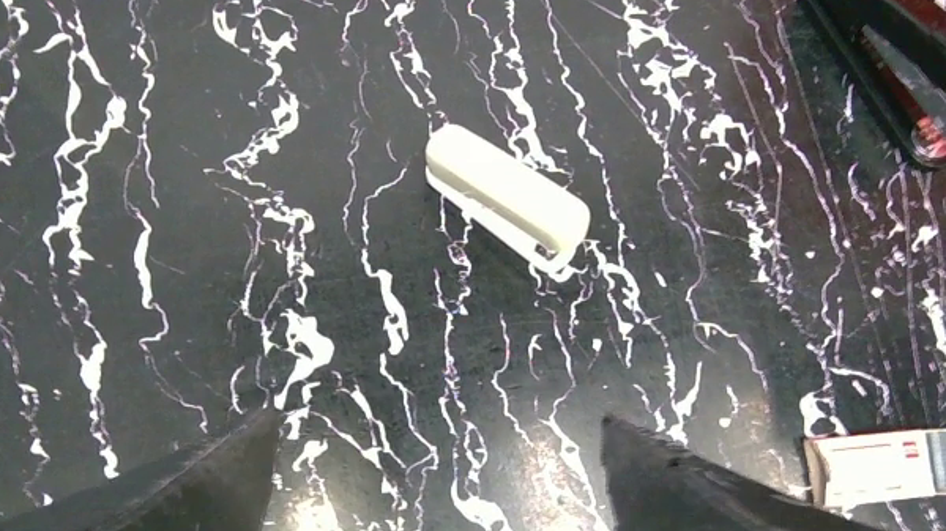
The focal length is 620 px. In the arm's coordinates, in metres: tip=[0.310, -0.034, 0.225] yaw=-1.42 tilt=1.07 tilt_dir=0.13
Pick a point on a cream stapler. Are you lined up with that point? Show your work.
Cream stapler: at (516, 202)
Going straight down, the gripper lands at: (421, 449)
Gap right in the image ≈ 0.048 m
Gap up in the image ≈ 0.131 m
Image right, in the arm's axes = (cos(yaw), sin(yaw)) = (cos(-1.42), sin(-1.42)) = (0.150, -0.989)
Image up, in the arm's axes = (-sin(yaw), cos(yaw)) = (0.989, 0.150)
Move = gap right × image right + gap up × image up = 0.048 × (0.150, -0.989) + 0.131 × (0.989, 0.150) = (0.137, -0.028) m
Target = tip + move = (0.310, -0.034) + (0.137, -0.028) = (0.447, -0.062) m
Length of the move = √(0.137² + (-0.028)²) = 0.140 m
Lined up (within 0.02 m)? 0.140 ≥ 0.02, so no
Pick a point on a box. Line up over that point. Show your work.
Box: at (877, 468)
Going straight down, the gripper lands at: (421, 449)
Gap right in the image ≈ 0.270 m
Gap up in the image ≈ -0.008 m
Image right, in the arm's axes = (cos(yaw), sin(yaw)) = (cos(-1.42), sin(-1.42)) = (0.150, -0.989)
Image up, in the arm's axes = (-sin(yaw), cos(yaw)) = (0.989, 0.150)
Move = gap right × image right + gap up × image up = 0.270 × (0.150, -0.989) + (-0.008) × (0.989, 0.150) = (0.033, -0.268) m
Target = tip + move = (0.310, -0.034) + (0.033, -0.268) = (0.343, -0.302) m
Length of the move = √(0.033² + (-0.268)²) = 0.270 m
Lined up to begin with (within 0.02 m)? 0.270 ≥ 0.02, so no
